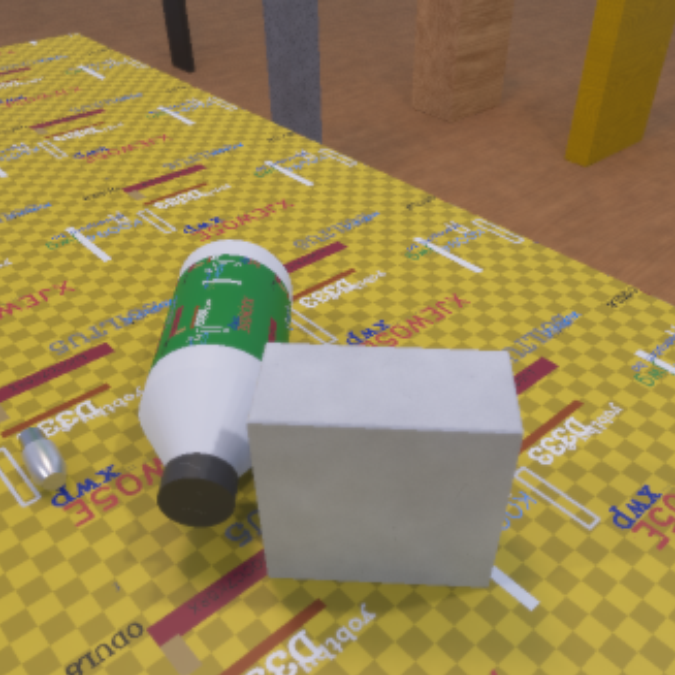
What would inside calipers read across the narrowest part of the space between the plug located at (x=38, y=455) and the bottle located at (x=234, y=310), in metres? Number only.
0.04
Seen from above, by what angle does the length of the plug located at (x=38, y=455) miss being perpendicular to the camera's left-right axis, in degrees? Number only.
34
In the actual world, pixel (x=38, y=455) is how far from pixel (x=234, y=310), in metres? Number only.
0.11
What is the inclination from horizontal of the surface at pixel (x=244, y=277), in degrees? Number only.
21
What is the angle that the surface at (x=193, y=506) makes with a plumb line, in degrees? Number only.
0
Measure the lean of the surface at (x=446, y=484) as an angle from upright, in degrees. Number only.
0
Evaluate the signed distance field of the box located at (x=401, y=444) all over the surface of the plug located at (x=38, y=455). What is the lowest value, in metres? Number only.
0.10
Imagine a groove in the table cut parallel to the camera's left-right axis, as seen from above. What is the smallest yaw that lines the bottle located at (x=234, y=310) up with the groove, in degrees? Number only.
90
